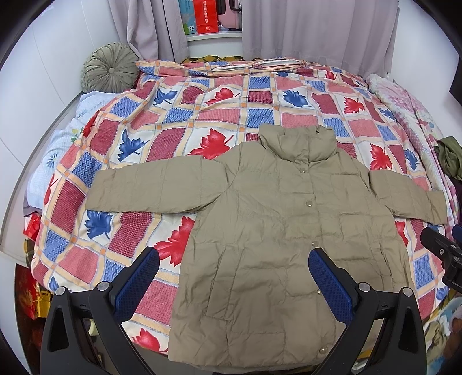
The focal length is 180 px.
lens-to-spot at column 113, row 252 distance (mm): 363
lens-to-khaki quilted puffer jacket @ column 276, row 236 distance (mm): 356
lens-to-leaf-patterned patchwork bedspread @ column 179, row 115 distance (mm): 588
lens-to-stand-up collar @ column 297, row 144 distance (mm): 458
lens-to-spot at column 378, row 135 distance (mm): 499
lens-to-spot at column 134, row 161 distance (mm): 502
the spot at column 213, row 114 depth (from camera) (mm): 574
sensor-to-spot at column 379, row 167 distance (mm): 445
